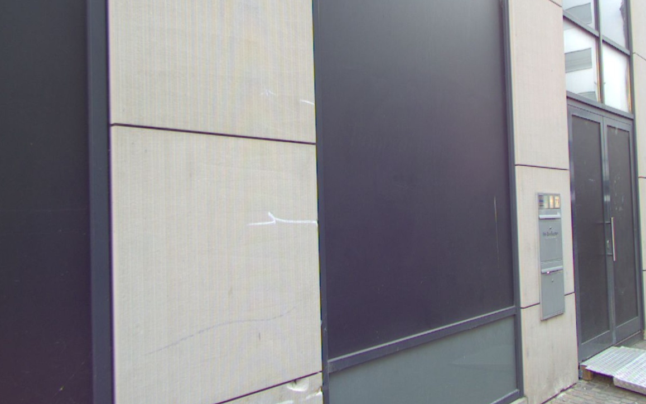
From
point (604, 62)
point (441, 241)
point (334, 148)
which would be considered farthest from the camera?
point (604, 62)

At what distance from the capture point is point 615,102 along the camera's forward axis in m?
6.19

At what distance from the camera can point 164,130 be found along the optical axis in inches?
80.6

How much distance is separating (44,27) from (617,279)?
17.6ft

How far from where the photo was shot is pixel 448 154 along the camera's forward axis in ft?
11.2

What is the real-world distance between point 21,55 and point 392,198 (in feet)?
6.29

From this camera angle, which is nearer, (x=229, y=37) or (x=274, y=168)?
(x=229, y=37)

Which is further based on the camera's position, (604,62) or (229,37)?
(604,62)

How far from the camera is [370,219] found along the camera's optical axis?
9.33ft

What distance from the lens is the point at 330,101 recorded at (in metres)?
2.68

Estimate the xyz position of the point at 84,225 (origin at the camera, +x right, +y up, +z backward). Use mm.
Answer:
(-783, -75, -1843)

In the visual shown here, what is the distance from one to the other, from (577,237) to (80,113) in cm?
420

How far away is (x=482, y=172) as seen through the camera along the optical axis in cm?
369

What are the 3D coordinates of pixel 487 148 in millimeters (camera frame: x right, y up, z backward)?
(1121, 353, -3721)

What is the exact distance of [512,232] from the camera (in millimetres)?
4016

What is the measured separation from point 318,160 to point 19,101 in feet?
4.11

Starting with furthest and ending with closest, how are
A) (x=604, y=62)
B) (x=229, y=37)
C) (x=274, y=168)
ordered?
(x=604, y=62), (x=274, y=168), (x=229, y=37)

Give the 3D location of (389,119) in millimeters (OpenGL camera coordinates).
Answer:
(365, 433, -3017)

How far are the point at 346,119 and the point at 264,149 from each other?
587mm

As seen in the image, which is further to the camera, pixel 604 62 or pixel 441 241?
pixel 604 62

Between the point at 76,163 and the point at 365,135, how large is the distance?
148 centimetres

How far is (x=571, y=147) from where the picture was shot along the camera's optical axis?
184 inches

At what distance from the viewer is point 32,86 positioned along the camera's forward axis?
1.76 metres
